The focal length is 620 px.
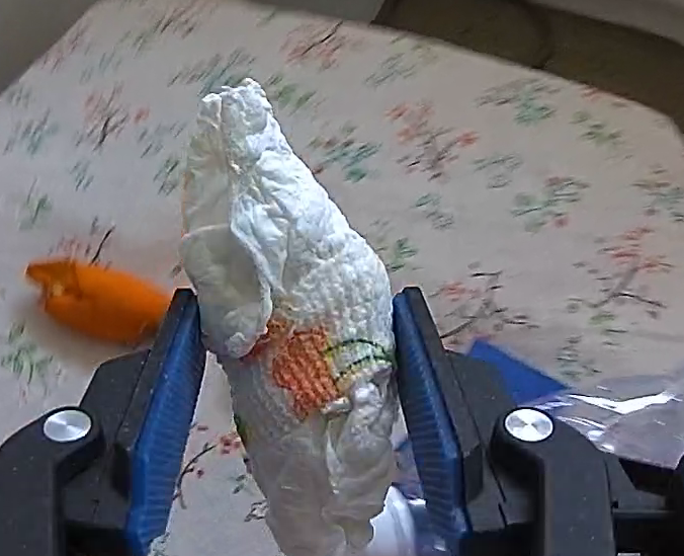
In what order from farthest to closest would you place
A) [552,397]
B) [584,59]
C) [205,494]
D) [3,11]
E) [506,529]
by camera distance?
1. [584,59]
2. [3,11]
3. [205,494]
4. [552,397]
5. [506,529]

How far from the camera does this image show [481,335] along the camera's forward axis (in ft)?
0.960

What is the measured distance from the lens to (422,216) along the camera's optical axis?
1.067 ft

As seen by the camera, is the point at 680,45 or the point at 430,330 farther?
the point at 680,45

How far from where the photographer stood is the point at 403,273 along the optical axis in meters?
0.307

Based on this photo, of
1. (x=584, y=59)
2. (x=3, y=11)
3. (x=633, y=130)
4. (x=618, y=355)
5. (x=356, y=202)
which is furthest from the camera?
(x=584, y=59)

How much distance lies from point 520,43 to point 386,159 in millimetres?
599

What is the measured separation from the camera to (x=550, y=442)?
0.263 feet

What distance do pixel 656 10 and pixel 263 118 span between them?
92.0 cm

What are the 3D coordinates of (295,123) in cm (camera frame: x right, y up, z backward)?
(-2.7, 9.0, -35.7)

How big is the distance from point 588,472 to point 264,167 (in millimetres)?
74

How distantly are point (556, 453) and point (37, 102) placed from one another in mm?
406

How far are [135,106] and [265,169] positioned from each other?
0.296m

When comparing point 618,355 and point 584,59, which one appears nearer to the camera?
point 618,355

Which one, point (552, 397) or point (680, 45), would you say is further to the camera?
point (680, 45)

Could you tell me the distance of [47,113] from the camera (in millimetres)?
369

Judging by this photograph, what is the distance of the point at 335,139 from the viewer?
35.1 cm

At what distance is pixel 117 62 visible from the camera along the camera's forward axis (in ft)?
1.301

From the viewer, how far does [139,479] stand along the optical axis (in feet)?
0.250

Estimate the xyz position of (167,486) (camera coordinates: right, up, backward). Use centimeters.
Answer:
(-2.4, -3.1, -8.5)

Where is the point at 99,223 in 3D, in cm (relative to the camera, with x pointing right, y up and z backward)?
(-13.0, 2.6, -31.8)

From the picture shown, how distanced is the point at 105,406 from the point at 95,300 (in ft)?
0.686

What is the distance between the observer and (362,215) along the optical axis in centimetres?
32.4
